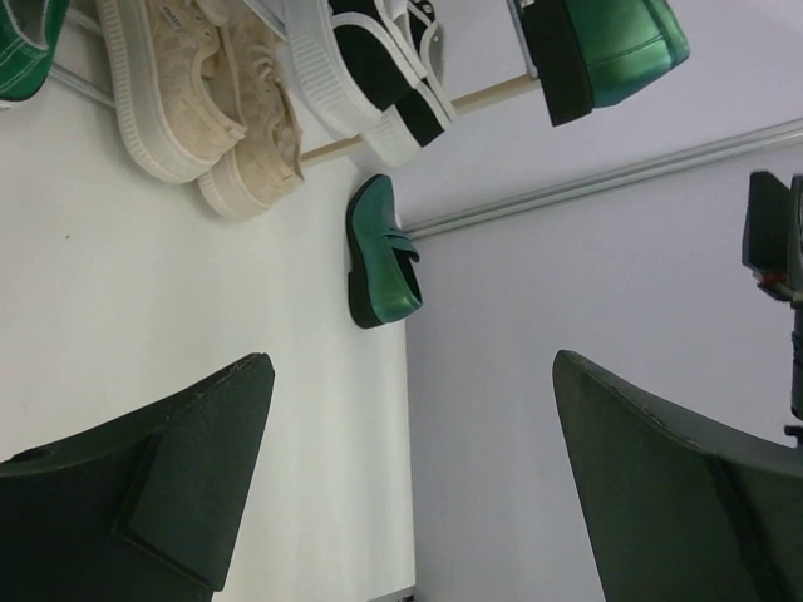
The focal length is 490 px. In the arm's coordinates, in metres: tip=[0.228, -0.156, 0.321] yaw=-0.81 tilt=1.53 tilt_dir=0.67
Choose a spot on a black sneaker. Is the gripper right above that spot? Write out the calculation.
Black sneaker: pixel (355, 62)
Spot straight below the gripper: left of the image
Error right in the image ≈ 0.031 m
Error up in the image ≈ 0.266 m
Image right, in the arm's axes = (cos(yaw), sin(yaw)) = (cos(-0.81), sin(-0.81)) = (0.689, -0.724)
Image up, in the arm's axes = (-sin(yaw), cos(yaw)) = (0.724, 0.689)
Move = error right × image right + error up × image up = 0.031 × (0.689, -0.724) + 0.266 × (0.724, 0.689) = (0.214, 0.161) m
New position = tip + move = (0.228, -0.156) + (0.214, 0.161) = (0.442, 0.005) m
Length of the move = √(0.214² + 0.161²) = 0.268 m
Lined up (within 0.02 m)? 0.268 ≥ 0.02, so no
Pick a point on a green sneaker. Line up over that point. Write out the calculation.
Green sneaker: pixel (31, 24)
Spot straight below the gripper: left of the image
Error right in the image ≈ -0.085 m (as if seen from straight overhead; perspective puts the point's pixel right of the landing spot)
Error up in the image ≈ 0.221 m
Image right, in the arm's axes = (cos(yaw), sin(yaw)) = (cos(-0.81), sin(-0.81)) = (0.689, -0.724)
Image up, in the arm's axes = (-sin(yaw), cos(yaw)) = (0.724, 0.689)
Move = error right × image right + error up × image up = -0.085 × (0.689, -0.724) + 0.221 × (0.724, 0.689) = (0.101, 0.214) m
New position = tip + move = (0.228, -0.156) + (0.101, 0.214) = (0.329, 0.058) m
Length of the move = √(0.101² + 0.214²) = 0.237 m
Lined up before moving (within 0.02 m)? 0.237 ≥ 0.02, so no
